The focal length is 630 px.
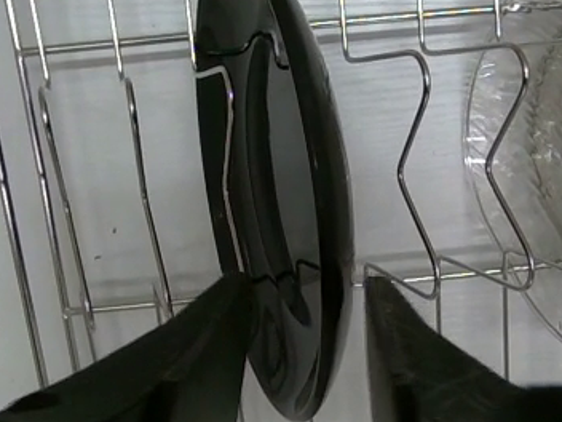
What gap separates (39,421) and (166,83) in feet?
0.74

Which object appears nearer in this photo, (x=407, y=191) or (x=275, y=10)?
(x=275, y=10)

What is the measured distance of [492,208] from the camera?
281 mm

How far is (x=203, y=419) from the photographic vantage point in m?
0.11

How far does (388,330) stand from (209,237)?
192 millimetres

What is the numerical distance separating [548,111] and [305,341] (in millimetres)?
165

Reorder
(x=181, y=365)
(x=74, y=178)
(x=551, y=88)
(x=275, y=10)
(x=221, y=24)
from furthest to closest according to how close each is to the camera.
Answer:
(x=74, y=178), (x=551, y=88), (x=221, y=24), (x=275, y=10), (x=181, y=365)

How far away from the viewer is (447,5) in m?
0.26

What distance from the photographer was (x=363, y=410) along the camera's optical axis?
30.5 centimetres

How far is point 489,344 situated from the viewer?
295 mm

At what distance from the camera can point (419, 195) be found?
11.07 inches

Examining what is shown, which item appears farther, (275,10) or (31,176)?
(31,176)

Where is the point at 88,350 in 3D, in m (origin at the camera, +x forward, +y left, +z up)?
(0.304, 0.091, -0.066)

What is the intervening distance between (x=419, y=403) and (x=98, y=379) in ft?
0.14

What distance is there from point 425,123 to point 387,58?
0.03 metres

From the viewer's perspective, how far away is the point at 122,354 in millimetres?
97

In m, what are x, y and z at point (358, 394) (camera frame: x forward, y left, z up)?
(0.303, -0.038, -0.089)

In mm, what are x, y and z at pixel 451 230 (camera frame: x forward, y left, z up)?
(284, -78, -9)

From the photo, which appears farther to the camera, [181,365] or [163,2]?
[163,2]

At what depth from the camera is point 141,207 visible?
288 millimetres

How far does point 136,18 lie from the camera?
0.27 m

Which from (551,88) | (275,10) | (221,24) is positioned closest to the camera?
(275,10)

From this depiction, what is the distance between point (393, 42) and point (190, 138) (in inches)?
3.84
